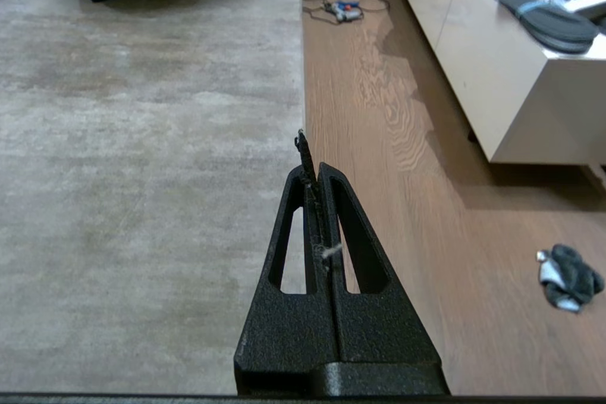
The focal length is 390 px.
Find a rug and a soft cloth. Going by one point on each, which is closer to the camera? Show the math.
Rug: at (104, 116), depth ~ 123.9 cm
Soft cloth: at (571, 281), depth ~ 84.6 cm
Compare the depths: 84.6 < 123.9
Answer: soft cloth
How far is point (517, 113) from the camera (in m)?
0.88
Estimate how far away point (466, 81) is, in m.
1.13
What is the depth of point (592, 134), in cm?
92.9
